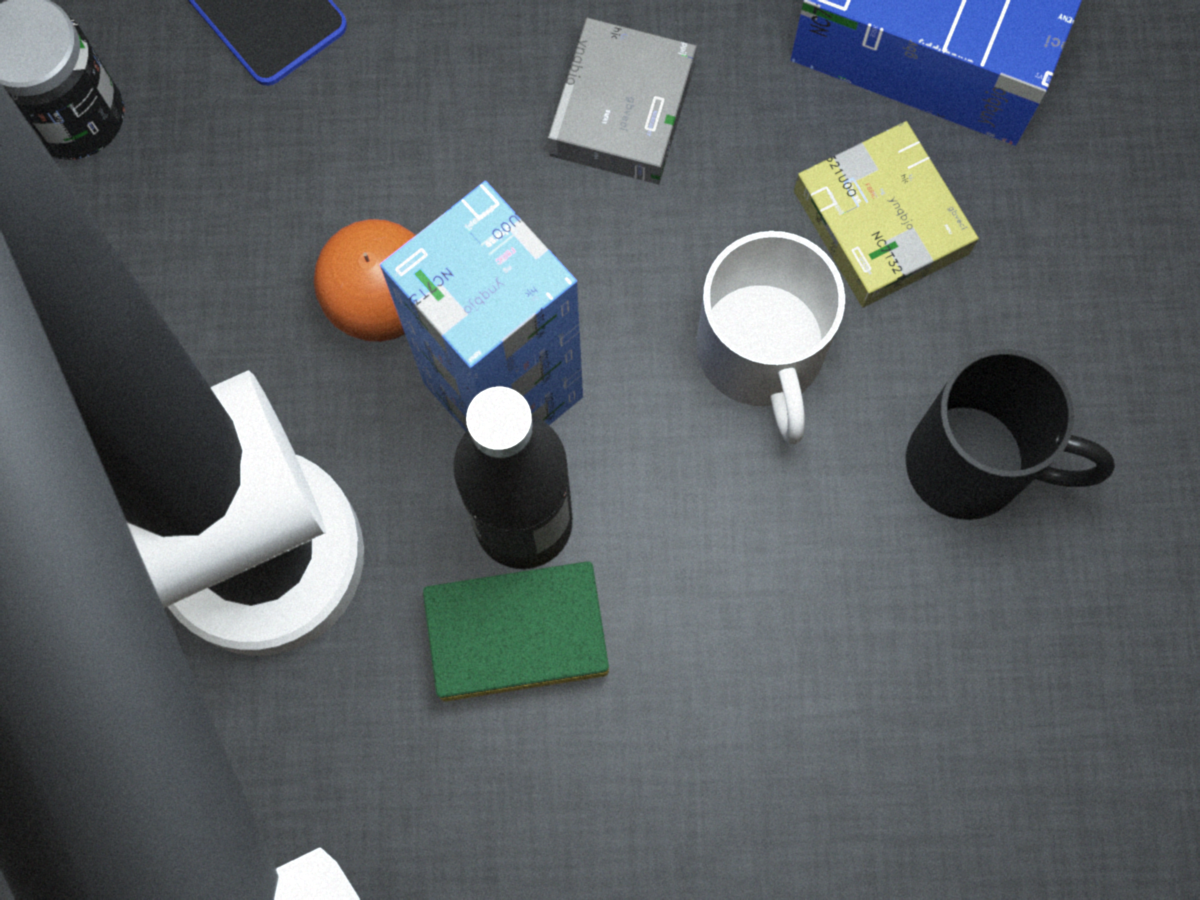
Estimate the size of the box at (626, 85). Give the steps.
Real size: about 9.2 cm
Edge pixels: (601, 169), (642, 32)
Size in pixels = sqrt((642 - 601)^2 + (169 - 32)^2) = 143 px
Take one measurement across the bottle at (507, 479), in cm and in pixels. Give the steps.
Real size: about 5.8 cm
Edge pixels: (460, 495), (566, 460)
Size in pixels = sqrt((566 - 460)^2 + (495 - 460)^2) = 112 px
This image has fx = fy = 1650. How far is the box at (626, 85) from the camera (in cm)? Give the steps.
Distance from the camera = focal length * real size / size in pixels = 1650 * 9.2 / 143 = 106.2 cm
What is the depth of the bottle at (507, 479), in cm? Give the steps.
Distance from the camera = focal length * real size / size in pixels = 1650 * 5.8 / 112 = 85.4 cm
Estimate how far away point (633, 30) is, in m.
1.052
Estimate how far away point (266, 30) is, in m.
1.077
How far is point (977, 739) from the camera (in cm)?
96.8
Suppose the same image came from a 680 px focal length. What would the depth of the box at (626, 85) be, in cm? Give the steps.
Distance from the camera = focal length * real size / size in pixels = 680 * 9.2 / 143 = 43.7 cm
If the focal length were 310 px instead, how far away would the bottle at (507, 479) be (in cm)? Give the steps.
Distance from the camera = focal length * real size / size in pixels = 310 * 5.8 / 112 = 16.1 cm
